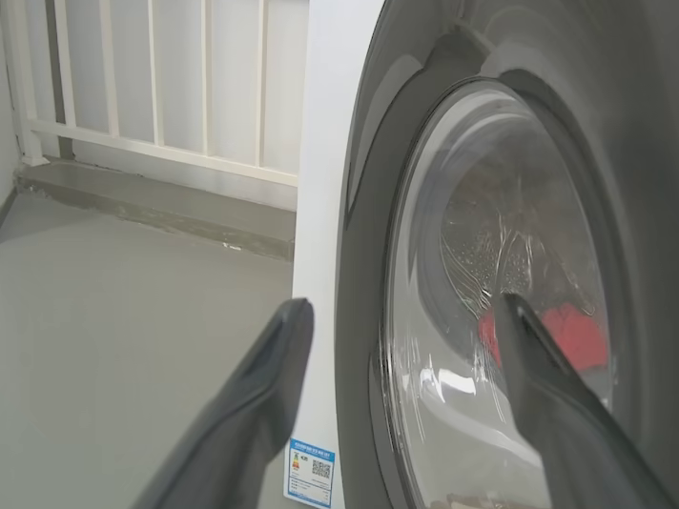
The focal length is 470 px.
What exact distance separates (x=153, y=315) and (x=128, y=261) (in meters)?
0.298

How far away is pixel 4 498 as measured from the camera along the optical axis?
2.303 ft

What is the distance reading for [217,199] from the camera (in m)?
1.602

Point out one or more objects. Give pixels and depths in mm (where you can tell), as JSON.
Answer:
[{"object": "blue sticker", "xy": [311, 471], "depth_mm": 633}, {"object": "washing machine", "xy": [344, 133]}]

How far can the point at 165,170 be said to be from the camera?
1.640 meters

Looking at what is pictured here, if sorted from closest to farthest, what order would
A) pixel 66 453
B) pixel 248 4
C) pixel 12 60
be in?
pixel 66 453, pixel 248 4, pixel 12 60

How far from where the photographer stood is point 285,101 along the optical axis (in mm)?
1342

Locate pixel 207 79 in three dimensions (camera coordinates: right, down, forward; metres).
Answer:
(-0.375, -0.503, 1.389)

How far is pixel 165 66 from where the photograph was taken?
1422 millimetres

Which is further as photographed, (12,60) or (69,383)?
(12,60)

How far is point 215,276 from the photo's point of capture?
129.3 centimetres

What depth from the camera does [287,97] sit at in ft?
4.374

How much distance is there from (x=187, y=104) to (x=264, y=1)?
41.0 centimetres

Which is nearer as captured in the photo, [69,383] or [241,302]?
[69,383]

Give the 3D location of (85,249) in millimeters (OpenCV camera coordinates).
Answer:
(-692, -17, 1409)

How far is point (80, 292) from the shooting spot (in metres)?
1.201

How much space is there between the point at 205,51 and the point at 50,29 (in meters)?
0.517

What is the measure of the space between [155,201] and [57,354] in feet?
2.232
